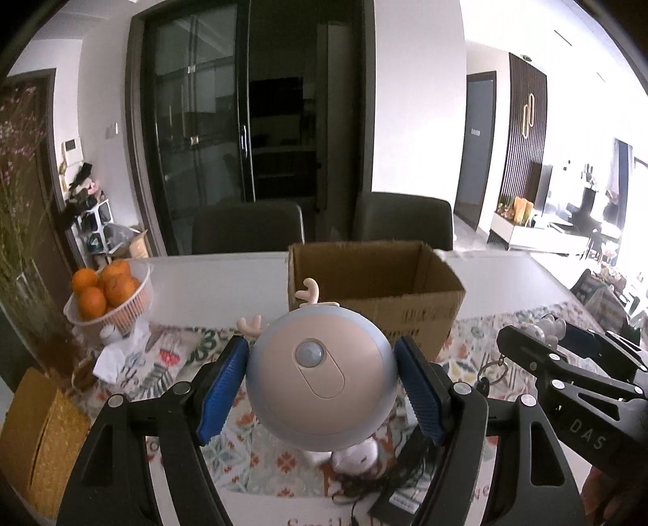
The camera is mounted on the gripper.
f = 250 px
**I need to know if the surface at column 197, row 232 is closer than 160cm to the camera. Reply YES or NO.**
YES

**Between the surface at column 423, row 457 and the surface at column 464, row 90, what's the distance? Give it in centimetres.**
approx. 176.5cm

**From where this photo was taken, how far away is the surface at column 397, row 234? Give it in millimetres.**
approx. 856mm

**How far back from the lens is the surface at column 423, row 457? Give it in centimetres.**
approx. 21.9cm

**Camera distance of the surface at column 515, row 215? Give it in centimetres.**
approx. 201.0cm

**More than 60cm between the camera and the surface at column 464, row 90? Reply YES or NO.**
YES

